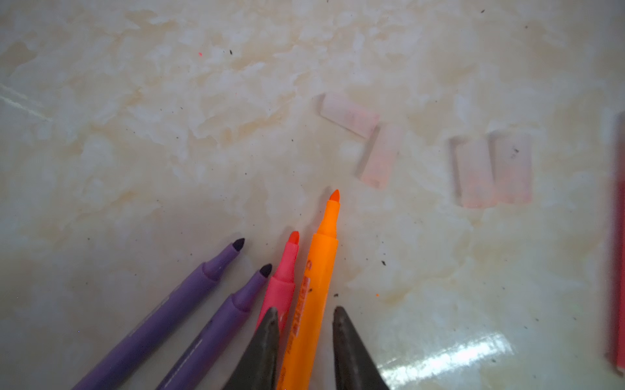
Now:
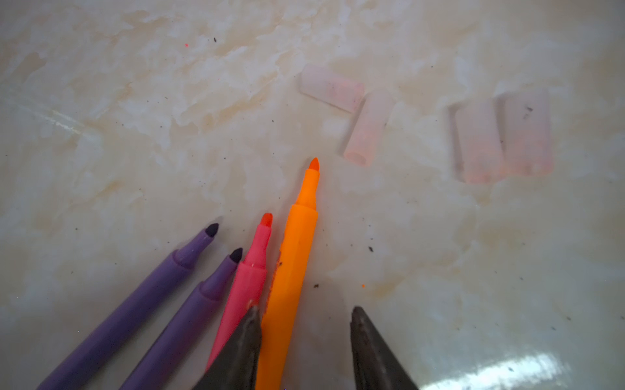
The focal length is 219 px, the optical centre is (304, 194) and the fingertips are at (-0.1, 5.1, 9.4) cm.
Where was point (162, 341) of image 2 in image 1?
[197, 348]
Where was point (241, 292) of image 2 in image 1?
[272, 304]
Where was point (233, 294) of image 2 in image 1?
[265, 305]
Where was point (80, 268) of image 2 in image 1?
[96, 279]
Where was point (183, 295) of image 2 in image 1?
[210, 305]
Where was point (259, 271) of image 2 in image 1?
[288, 284]
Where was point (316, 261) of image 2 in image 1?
[336, 273]
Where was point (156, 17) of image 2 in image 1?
[165, 19]
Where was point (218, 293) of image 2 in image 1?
[248, 304]
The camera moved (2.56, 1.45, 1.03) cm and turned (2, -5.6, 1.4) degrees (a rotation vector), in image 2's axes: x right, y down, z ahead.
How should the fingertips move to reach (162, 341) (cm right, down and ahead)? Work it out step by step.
Same point in image 1: (197, 348)
Lens distortion: small
Without the rotation = (197, 348) rotated by (-2, 5.6, -1.4) degrees = (224, 355)
Shift in x = 224 - 162 = 62 px
Pixels from centre = 224 - 304 = -80 px
Depth = (focal length · move right - pixels from centre · move ahead) / shift = (219 · 2.56 - (-80) · 1.03) / 62 = (560.64 - (-82.4)) / 62 = 643.04 / 62 = 10.4 cm
Right of the camera ≈ -6.7 cm
Down from the camera ≈ 6.5 cm
Offset = (right, down, depth) - fingertips = (-6.7, 6.5, 10.4) - (-0.1, 5.1, 9.4) = (-6.6, 1.4, 1.0) cm
Would the fingertips close on that exact spot? no
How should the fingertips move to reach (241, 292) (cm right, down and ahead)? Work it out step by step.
Same point in image 1: (272, 304)
Lens distortion: small
Without the rotation = (272, 304) rotated by (-2, 5.6, -1.4) degrees = (296, 313)
Shift in x = 296 - 241 = 55 px
Pixels from centre = 296 - 304 = -8 px
Depth = (focal length · move right - pixels from centre · move ahead) / shift = (219 · 2.56 - (-8) · 1.03) / 55 = (560.64 - (-8.24)) / 55 = 568.88 / 55 = 10.3 cm
Right of the camera ≈ -3.0 cm
Down from the camera ≈ 4.3 cm
Offset = (right, down, depth) - fingertips = (-3.0, 4.3, 10.3) - (-0.1, 5.1, 9.4) = (-2.9, -0.8, 0.9) cm
Would the fingertips close on that exact spot? maybe
